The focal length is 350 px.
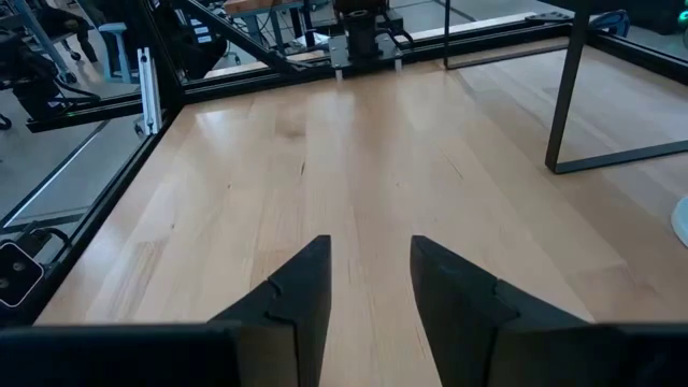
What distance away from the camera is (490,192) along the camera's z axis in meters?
0.331

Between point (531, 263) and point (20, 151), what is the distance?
375.8 centimetres

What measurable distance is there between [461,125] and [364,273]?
0.834 ft

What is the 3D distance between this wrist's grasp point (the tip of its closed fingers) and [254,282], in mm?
208

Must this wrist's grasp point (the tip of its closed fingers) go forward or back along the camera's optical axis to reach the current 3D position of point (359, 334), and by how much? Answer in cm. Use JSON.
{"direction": "forward", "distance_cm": 13.0}

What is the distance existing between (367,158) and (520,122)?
0.637ft

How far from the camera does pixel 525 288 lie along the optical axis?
0.247 meters

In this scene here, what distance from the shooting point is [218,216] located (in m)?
0.367

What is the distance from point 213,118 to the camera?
57.8 cm

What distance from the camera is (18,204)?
2145 mm

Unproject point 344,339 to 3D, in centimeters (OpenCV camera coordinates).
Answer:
(0.1, 10.1, 23.9)

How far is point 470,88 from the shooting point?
514mm

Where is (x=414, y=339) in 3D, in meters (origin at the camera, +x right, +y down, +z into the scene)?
(0.048, 0.098, 0.231)

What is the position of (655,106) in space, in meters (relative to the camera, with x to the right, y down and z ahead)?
(0.363, -0.098, 0.402)

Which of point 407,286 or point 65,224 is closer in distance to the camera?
point 407,286

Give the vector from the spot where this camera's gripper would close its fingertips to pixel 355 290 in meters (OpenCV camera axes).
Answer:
(-0.001, 0.058, 0.160)

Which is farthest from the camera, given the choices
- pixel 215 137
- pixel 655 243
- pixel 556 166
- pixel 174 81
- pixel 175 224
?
pixel 174 81

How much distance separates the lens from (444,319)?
8.1 centimetres

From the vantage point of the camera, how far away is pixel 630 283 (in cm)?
23.8

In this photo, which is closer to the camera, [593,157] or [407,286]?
[407,286]

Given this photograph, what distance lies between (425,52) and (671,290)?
0.512 metres

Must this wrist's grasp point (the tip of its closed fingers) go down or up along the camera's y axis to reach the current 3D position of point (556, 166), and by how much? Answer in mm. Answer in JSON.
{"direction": "up", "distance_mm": 43}

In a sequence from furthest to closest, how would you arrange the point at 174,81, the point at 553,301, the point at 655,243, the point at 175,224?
the point at 174,81 > the point at 175,224 > the point at 655,243 > the point at 553,301

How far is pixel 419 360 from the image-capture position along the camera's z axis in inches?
8.63

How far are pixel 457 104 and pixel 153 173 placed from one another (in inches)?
16.64

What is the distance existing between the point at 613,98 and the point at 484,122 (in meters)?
0.164

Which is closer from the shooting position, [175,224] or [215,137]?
[175,224]
